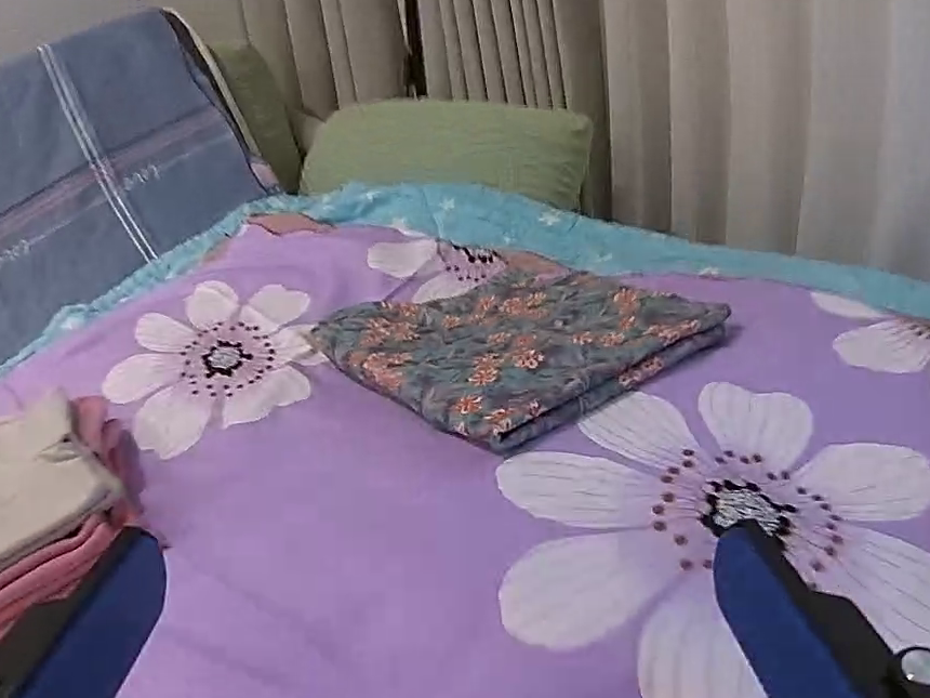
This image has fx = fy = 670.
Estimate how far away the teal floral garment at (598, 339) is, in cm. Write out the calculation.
Physical size ≈ 25.5 cm
Edge pixels: (379, 391), (729, 309)
Size in the image = √((729 - 379)² + (391 - 309)²) = 359 px
Depth = focal length × physical size / size in the image = 670 × 25.5 / 359 = 47.6 cm
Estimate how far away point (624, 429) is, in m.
0.368
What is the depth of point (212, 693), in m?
0.257
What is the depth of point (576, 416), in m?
0.384
